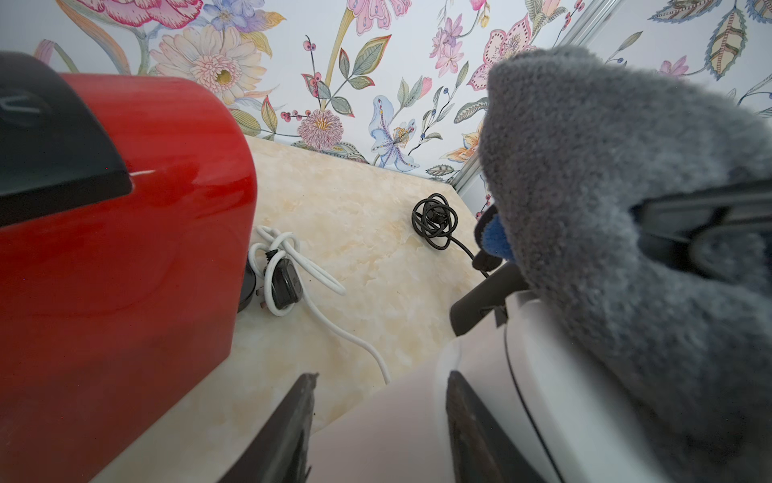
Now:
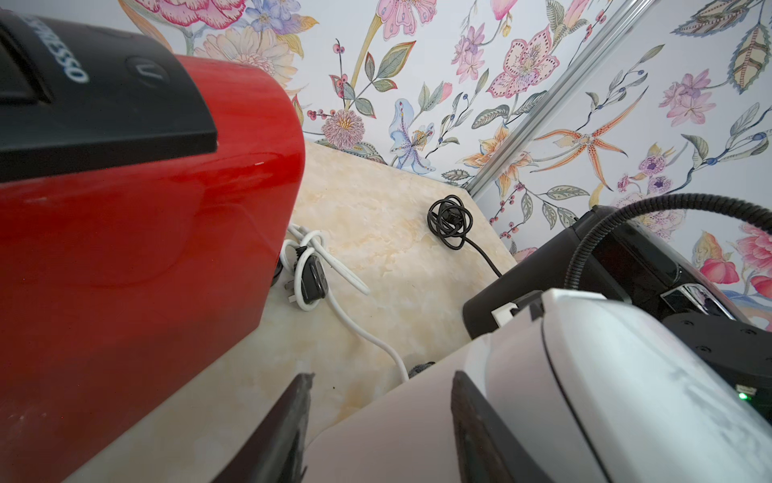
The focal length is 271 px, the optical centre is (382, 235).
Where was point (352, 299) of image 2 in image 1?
[334, 313]
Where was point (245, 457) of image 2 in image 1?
on the gripper
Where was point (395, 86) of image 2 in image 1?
[372, 83]
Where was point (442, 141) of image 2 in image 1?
[424, 137]
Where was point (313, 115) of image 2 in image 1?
[287, 116]
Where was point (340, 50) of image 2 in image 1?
[311, 47]
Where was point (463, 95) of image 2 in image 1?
[444, 90]
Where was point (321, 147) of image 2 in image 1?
[297, 150]
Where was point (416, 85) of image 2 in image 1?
[394, 81]
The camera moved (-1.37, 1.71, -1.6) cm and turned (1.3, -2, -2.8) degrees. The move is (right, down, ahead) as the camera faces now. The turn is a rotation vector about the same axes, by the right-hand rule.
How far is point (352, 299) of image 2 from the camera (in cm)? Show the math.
In image 1: (334, 313)
Lens distortion: small
Without the rotation = (334, 313) rotated by (-1.3, 2, 2.8) degrees = (340, 317)
Parallax in y = 317 - 299 = 18 px
Pixels from centre = 317 - 235 = 82 px
Depth = (focal length × move down - pixels from centre × move ahead) / parallax = (271 × 1.71 - 82 × (-1.6)) / 18 = (463.41 - (-131.2)) / 18 = 594.61 / 18 = 33.0 cm
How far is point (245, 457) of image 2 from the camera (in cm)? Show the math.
In image 1: it moves with the camera, so can't triangulate
Estimated depth ≈ 6.1 cm
